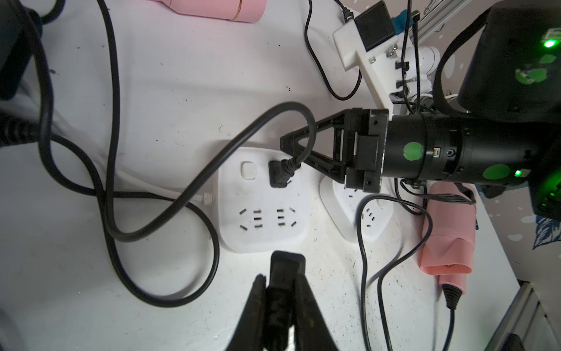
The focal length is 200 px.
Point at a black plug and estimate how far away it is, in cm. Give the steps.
Location: (281, 168)
Edges: (283, 159), (285, 186)
Span in pixels = sqrt((285 - 283)^2 + (186 - 159)^2) = 27 px
Real span ≈ 2.8 cm
Depth = focal length * real span / span in pixels = 200 * 2.8 / 27 = 20.7 cm
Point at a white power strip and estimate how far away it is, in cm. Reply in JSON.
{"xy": [261, 215], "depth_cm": 18.9}
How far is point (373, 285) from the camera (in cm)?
26.5
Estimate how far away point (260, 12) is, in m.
0.272
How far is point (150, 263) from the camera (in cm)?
16.3
